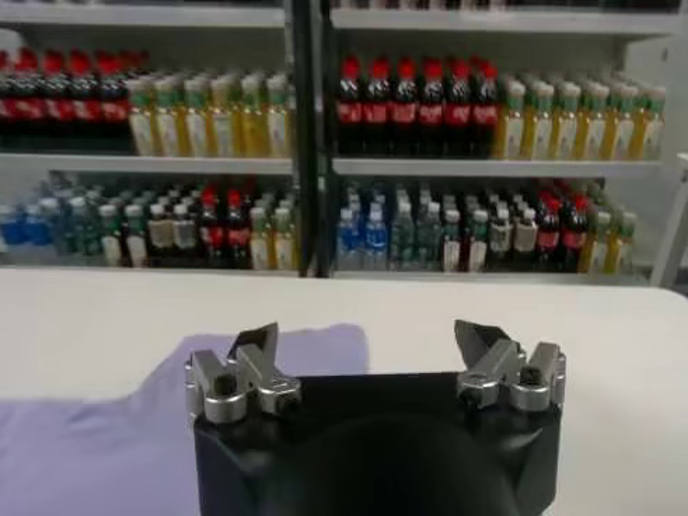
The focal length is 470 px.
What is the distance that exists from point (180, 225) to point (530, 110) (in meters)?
1.012

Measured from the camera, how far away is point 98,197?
4.757 feet

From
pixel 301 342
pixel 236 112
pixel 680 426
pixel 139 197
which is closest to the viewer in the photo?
pixel 680 426

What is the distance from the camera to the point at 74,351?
0.400 meters

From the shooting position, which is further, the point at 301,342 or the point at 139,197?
the point at 139,197

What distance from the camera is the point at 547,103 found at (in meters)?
1.171

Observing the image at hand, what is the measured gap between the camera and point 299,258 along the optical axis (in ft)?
4.272

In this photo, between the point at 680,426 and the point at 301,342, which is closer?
the point at 680,426

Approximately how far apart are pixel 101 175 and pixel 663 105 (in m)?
1.697

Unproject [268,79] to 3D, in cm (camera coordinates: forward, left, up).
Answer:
(127.0, 20.1, 48.0)

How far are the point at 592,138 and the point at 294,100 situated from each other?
78.4 cm

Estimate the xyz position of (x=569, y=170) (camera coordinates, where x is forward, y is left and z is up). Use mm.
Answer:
(1203, -606, 235)

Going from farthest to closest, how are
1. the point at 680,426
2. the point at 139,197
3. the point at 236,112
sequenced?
the point at 139,197, the point at 236,112, the point at 680,426

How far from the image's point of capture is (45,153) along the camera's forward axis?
132.2 cm

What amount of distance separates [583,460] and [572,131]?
3.657ft

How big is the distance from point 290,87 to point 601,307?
891mm

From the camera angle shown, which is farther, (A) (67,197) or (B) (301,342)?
(A) (67,197)

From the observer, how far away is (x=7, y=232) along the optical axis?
4.654ft

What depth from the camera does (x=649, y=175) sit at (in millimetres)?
1196

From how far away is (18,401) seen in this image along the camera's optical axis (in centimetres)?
34.8

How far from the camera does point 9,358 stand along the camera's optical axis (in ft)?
1.293

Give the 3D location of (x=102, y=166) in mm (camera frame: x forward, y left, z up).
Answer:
(1298, 646, 246)

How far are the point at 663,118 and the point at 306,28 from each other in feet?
3.128
